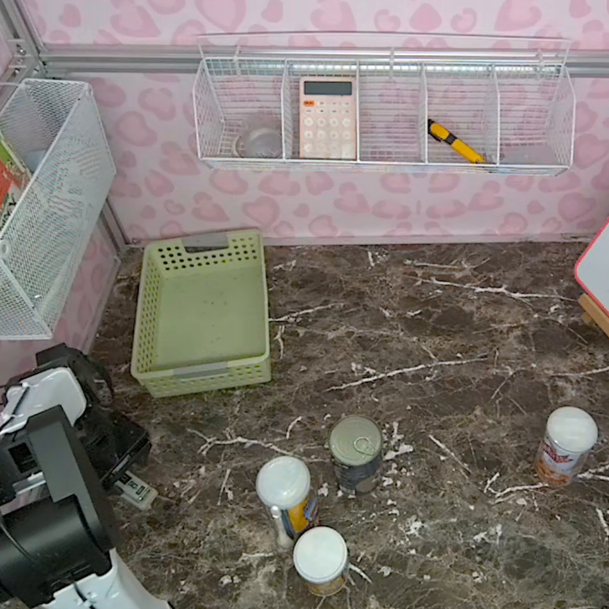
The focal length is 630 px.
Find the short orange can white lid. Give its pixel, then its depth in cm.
(320, 552), 78.7 cm
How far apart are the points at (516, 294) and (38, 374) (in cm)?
78.4
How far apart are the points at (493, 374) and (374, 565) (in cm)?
35.9
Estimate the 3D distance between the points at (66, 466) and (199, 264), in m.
0.711
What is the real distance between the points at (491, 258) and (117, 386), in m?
0.706
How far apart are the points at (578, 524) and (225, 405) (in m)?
0.562
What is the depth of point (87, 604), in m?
0.524
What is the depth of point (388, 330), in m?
1.102
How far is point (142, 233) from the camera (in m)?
1.264
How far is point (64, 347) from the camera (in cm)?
80.1
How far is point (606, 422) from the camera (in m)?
0.981
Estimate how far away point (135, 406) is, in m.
1.005
